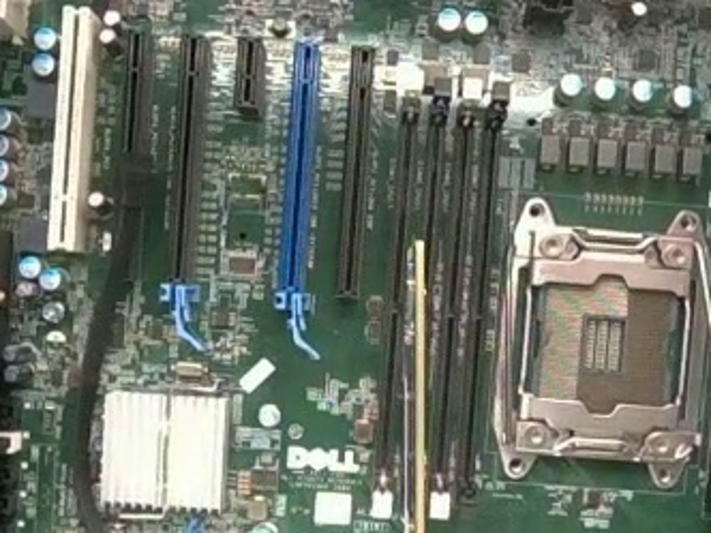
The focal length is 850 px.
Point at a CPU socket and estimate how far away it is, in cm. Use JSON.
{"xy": [600, 326], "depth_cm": 31.1}
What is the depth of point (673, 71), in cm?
31.1
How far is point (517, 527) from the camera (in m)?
0.317
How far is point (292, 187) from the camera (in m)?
0.305
